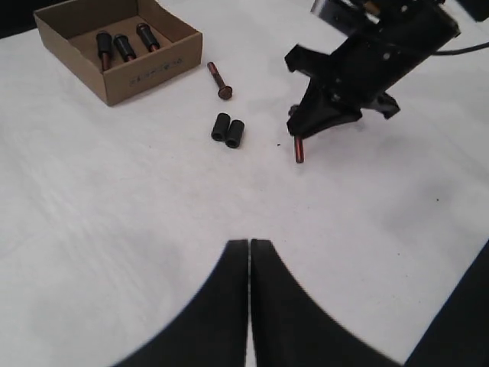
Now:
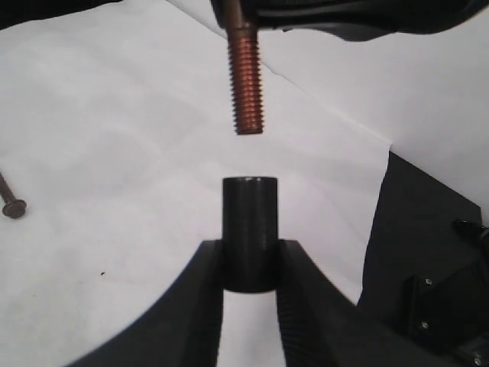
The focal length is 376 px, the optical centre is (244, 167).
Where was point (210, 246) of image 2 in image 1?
on the gripper
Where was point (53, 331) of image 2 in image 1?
[245, 169]
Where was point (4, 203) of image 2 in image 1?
[219, 88]
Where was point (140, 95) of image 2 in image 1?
[317, 26]
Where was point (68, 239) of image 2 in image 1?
[257, 118]
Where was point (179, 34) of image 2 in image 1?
out of view
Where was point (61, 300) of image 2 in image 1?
[251, 153]
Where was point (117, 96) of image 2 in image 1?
[299, 25]
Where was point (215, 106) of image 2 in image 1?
hidden
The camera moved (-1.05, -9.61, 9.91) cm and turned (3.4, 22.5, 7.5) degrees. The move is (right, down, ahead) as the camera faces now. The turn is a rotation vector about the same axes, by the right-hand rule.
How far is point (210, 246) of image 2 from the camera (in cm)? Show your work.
Match in image 1: it moves with the camera, so can't triangulate
Depth ≈ 10.9 cm
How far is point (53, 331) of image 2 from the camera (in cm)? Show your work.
Match in image 1: (245, 169)
Lens distortion: small
Corrected for the turn = (245, 169) rotated by (-3.4, -22.5, -7.5) degrees = (92, 203)
Shift in y = 203 - 331 = -128 px
Pixels from centre = 203 - 167 = 36 px
Depth = (focal length · move down - pixels from centre · move ahead) / shift = (376 · (-9.61) - 36 · 9.91) / (-128) = (-3613.36 - 356.76) / (-128) = -3970.12 / (-128) = 31.0 cm
